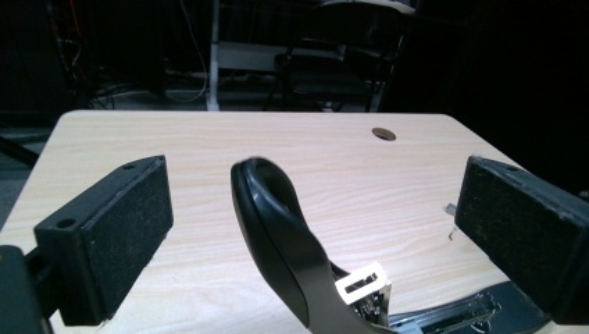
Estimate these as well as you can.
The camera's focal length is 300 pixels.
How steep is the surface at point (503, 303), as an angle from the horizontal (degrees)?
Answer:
3 deg
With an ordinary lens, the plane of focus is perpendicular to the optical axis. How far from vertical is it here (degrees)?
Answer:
37 deg
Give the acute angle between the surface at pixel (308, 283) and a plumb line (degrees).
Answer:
1 deg
